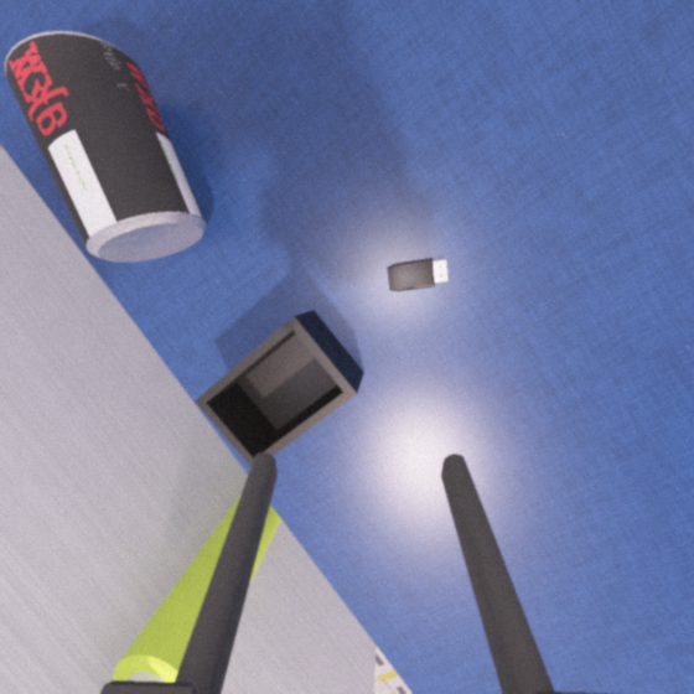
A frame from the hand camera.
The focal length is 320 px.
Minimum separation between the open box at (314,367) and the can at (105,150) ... 9.0 cm
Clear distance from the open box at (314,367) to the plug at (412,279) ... 5.5 cm
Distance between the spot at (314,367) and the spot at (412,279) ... 10.0 cm
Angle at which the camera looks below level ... 76 deg
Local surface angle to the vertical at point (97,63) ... 39 deg
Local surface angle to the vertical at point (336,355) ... 0 deg
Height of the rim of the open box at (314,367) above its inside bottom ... 4.7 cm
